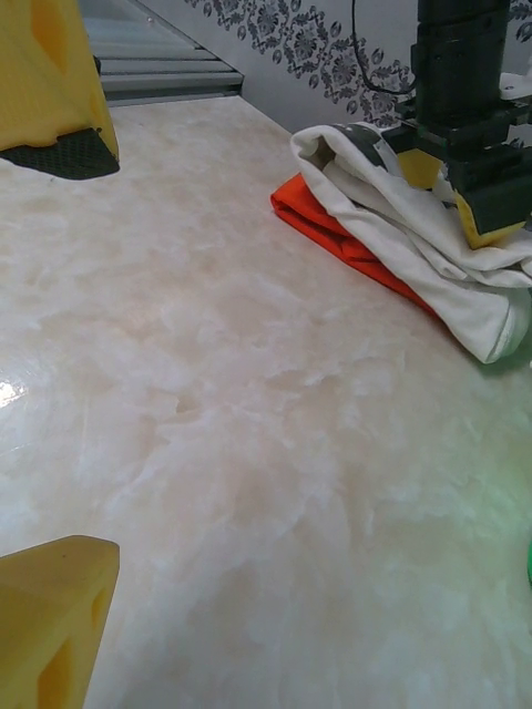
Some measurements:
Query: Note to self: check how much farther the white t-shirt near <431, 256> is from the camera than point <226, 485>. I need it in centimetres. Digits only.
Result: 12
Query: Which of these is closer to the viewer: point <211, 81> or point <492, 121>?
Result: point <492, 121>
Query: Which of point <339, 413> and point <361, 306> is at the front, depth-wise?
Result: point <339, 413>
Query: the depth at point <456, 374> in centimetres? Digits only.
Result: 32
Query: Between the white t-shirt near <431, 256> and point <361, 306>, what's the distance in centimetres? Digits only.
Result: 6
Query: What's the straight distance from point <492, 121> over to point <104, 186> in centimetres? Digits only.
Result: 26
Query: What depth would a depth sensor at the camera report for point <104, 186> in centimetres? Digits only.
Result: 31
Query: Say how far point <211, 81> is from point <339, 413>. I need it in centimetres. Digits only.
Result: 47
